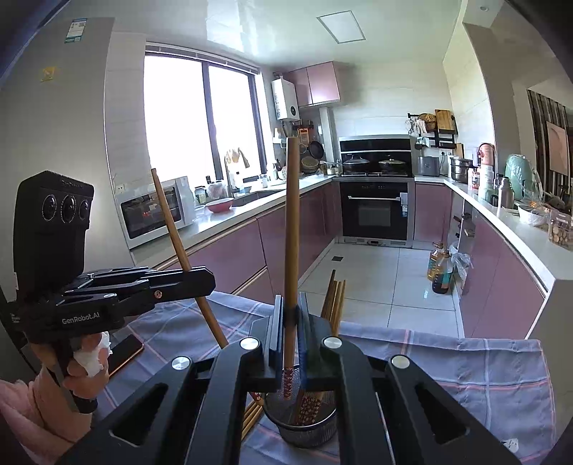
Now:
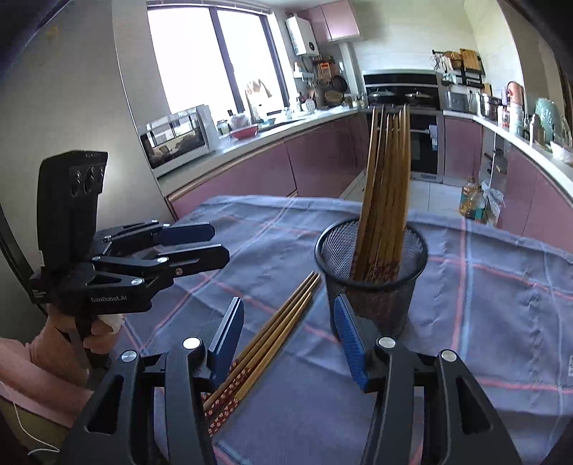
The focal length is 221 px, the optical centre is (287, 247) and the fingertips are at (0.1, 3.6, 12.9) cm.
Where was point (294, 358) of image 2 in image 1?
[252, 450]
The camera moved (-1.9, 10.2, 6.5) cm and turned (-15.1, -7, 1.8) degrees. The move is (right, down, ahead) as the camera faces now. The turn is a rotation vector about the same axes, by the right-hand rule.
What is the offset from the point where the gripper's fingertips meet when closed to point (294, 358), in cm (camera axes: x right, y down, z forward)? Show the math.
Same point in image 1: (252, 450)
Lens distortion: too large to triangulate
Estimated depth: about 20.0 cm
Right of the camera: about 0.8 cm
Down from the camera: about 11.1 cm
From the fingertips = (right, down, depth) - fingertips = (0.8, 11.1, 20.0) - (0.1, 3.6, 12.9) = (0.7, 7.5, 7.1) cm
Between the fingers? no
